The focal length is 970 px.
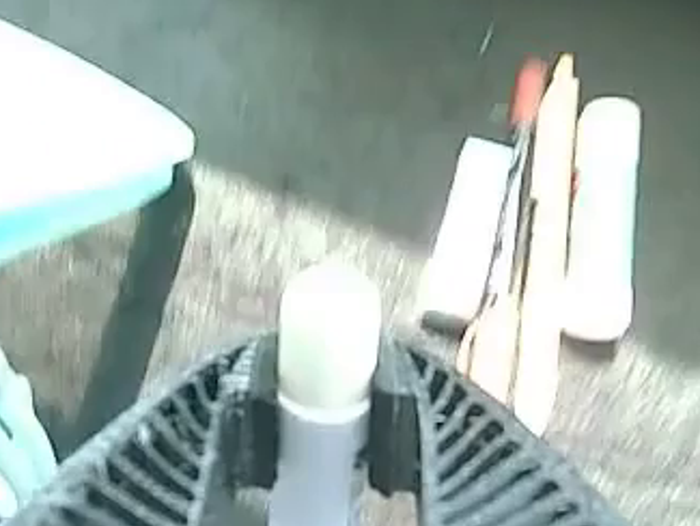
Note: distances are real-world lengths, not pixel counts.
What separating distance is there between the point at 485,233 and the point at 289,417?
19.7 centimetres

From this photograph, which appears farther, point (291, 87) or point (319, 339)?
point (291, 87)

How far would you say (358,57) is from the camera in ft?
1.10

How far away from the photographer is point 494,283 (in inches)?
12.45

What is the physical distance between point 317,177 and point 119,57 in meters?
0.08

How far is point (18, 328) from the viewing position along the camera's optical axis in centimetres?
29.7

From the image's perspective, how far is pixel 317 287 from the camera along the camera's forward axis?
0.13 m

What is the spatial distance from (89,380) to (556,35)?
7.87 inches

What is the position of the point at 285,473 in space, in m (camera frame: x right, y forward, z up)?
(-0.009, 0.139, -0.030)

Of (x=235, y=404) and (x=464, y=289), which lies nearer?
(x=235, y=404)

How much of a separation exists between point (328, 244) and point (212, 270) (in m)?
0.04

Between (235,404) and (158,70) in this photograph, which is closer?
(235,404)

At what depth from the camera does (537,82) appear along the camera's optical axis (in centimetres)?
34.1

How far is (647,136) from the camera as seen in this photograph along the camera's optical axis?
0.34 meters

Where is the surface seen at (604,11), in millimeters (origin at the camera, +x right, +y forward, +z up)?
(94, 353, 93)

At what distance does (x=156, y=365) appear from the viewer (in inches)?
11.74

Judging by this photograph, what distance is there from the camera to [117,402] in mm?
295

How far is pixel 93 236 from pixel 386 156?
0.10m

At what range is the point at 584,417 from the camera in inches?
12.20

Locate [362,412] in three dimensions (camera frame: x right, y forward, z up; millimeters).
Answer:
(2, 136, -21)

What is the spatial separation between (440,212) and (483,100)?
45 mm
